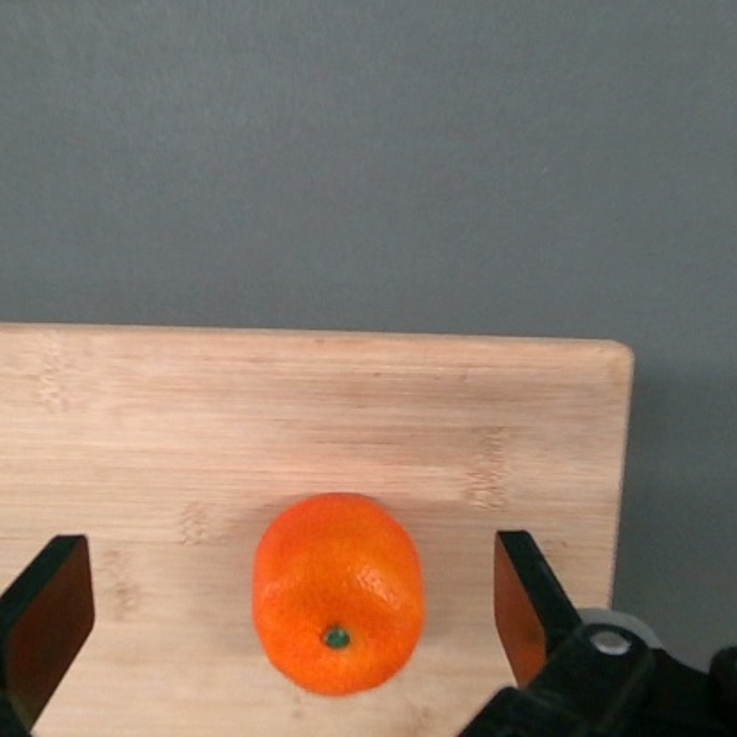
Input: Confirm or deny: the orange is wider than 10 cm. True or false?
Output: false
